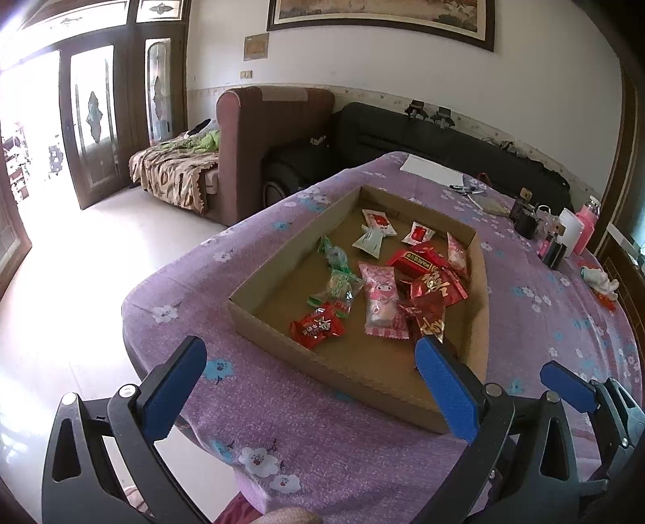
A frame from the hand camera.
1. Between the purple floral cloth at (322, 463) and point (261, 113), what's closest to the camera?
the purple floral cloth at (322, 463)
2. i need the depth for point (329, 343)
8 inches
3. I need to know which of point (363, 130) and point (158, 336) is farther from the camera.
point (363, 130)
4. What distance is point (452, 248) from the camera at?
12 inches
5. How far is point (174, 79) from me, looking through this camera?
81 inches
